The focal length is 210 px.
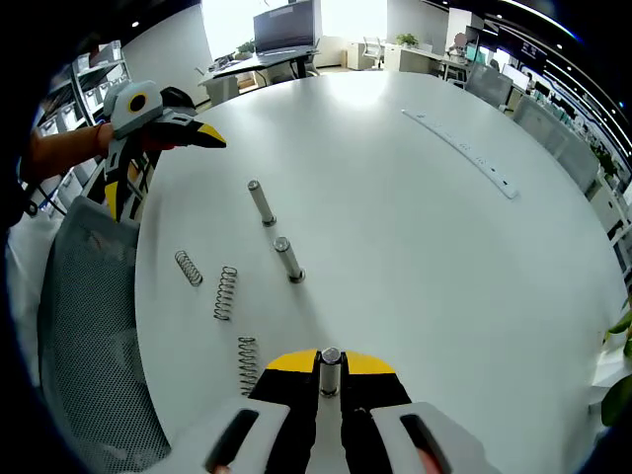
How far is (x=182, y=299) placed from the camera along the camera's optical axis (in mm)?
187

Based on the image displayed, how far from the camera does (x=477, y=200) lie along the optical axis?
0.766 ft

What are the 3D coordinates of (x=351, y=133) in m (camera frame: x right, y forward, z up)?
(0.043, 0.317, 0.201)

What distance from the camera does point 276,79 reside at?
5.420 ft

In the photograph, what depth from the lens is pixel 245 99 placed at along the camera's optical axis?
19.10 inches

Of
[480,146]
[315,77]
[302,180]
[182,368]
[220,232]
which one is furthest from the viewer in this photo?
[315,77]

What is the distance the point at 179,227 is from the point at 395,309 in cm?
28.5

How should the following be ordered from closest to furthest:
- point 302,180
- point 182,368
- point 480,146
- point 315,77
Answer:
point 182,368
point 302,180
point 480,146
point 315,77

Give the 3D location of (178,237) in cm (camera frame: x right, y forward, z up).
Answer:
(-19.7, 23.0, 1.9)

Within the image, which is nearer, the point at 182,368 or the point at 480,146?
the point at 182,368

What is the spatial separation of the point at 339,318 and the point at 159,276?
224 millimetres

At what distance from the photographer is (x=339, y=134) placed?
317 millimetres

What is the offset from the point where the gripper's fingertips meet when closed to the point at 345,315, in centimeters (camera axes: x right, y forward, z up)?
(1.3, 4.9, 0.7)

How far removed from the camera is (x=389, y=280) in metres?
0.188

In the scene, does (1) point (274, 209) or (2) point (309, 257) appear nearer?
(2) point (309, 257)

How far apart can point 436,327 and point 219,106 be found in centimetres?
77.1

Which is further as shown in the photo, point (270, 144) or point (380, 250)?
point (270, 144)

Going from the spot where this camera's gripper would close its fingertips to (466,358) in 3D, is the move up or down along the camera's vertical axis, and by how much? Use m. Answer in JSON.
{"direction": "down", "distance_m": 0.038}

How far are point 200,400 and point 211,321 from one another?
8.4cm

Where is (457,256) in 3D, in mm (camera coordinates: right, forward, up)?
(142, 195, -5)

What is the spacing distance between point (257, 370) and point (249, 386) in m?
0.017

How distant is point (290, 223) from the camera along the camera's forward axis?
226 mm

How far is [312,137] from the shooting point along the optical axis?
1.034 ft

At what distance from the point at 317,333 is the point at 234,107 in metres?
0.621

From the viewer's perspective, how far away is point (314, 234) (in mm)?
217

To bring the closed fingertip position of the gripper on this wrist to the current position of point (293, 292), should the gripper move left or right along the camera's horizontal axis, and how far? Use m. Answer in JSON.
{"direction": "left", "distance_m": 0.033}

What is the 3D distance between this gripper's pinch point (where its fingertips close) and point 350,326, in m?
0.047
